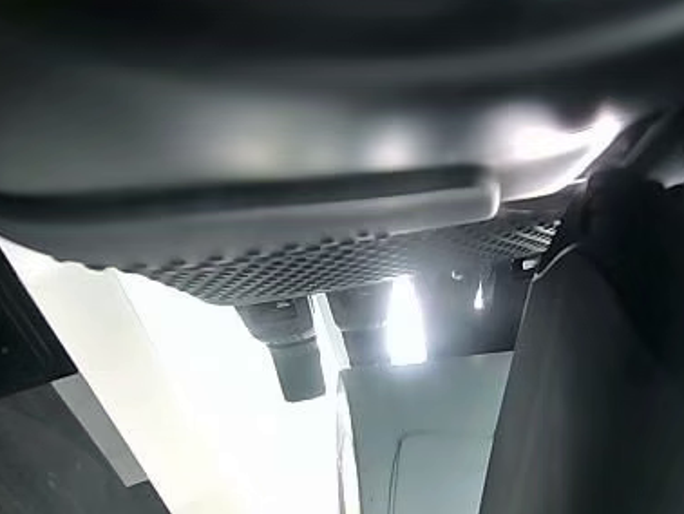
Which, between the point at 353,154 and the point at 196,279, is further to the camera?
the point at 196,279

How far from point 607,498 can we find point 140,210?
0.218 ft

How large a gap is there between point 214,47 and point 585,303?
1.92 inches

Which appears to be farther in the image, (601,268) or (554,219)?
(554,219)

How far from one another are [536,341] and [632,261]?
19mm

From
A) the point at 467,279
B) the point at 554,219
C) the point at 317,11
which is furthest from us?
the point at 467,279

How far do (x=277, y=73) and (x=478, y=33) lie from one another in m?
0.020

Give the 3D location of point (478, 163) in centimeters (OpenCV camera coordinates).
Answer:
(1.6, -1.1, 6.4)

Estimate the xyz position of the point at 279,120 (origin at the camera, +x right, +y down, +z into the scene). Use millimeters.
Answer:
(-6, -14, 61)

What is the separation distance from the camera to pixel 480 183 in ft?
0.216

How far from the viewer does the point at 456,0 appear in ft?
0.166

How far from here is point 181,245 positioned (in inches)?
2.91

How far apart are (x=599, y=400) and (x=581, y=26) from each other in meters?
0.041

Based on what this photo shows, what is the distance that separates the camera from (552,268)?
0.226 feet

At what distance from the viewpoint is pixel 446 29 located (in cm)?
5.2

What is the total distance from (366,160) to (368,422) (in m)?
0.093

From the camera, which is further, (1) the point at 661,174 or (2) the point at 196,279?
(2) the point at 196,279

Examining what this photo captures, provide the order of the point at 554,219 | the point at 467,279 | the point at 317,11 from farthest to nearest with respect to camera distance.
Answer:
the point at 467,279 → the point at 554,219 → the point at 317,11

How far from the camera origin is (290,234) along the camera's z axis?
0.238 feet

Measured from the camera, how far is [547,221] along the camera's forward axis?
0.089 m

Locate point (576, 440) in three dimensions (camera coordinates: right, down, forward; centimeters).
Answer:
(3.0, 2.3, 6.5)

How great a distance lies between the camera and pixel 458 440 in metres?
0.136

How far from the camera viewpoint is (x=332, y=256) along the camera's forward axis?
9.1cm
